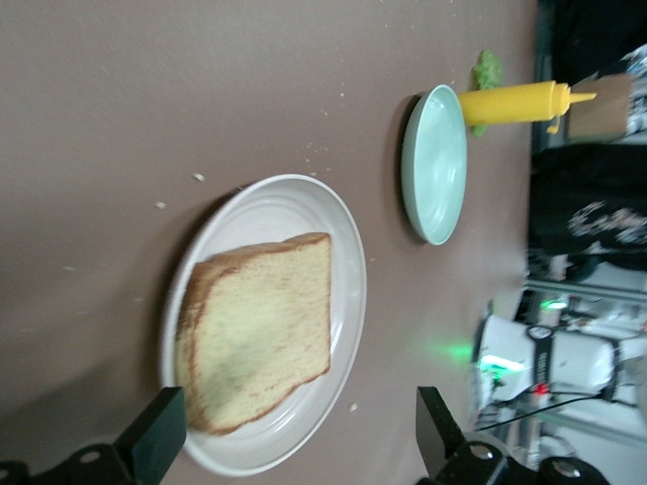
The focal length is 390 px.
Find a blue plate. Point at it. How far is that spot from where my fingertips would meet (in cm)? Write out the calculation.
Where the fingertips would meet: pixel (302, 394), depth ≈ 16.4 cm
Blue plate: pixel (435, 151), depth ≈ 52.1 cm
Forward = object depth - fingertip depth = 52.1 - 16.4 = 35.7 cm
Right of the fingertips ≈ 15.5 cm
Down from the fingertips ≈ -19.0 cm
Distance = sqrt(forward^2 + right^2 + down^2) = sqrt(35.7^2 + 15.5^2 + (-19.0)^2) = 43.3 cm
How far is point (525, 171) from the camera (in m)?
1.31
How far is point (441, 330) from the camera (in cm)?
64.6
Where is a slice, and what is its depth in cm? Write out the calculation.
Pixel: (253, 338)
Edges: (252, 421), (253, 245)
Apparent size = sqrt((253 - 252)^2 + (421 - 245)^2) = 176 px
Real size ≈ 11.2 cm
Depth = focal length * real size / apparent size = 390 * 11.2 / 176 = 24.8 cm
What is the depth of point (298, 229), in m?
0.29
